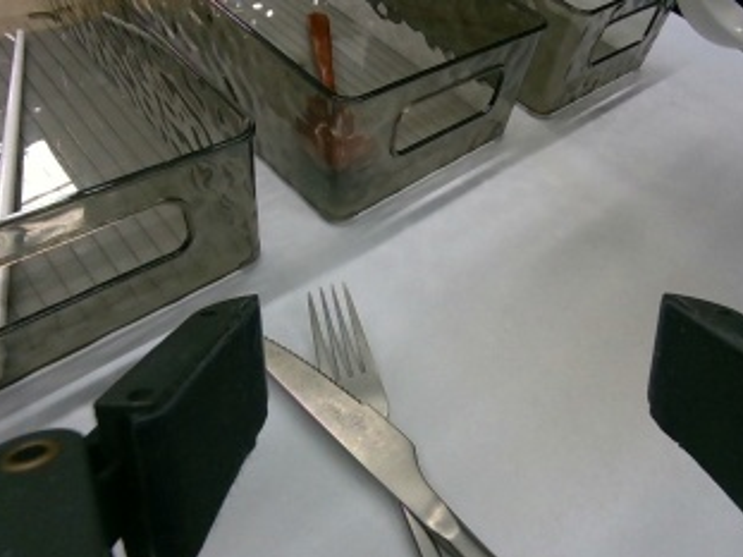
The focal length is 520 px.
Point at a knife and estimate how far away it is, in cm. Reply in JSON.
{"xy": [359, 429], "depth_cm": 20.9}
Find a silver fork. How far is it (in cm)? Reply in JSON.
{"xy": [345, 362], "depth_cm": 22.9}
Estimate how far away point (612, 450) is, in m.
0.227
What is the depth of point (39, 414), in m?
0.194
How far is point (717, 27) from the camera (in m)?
0.269
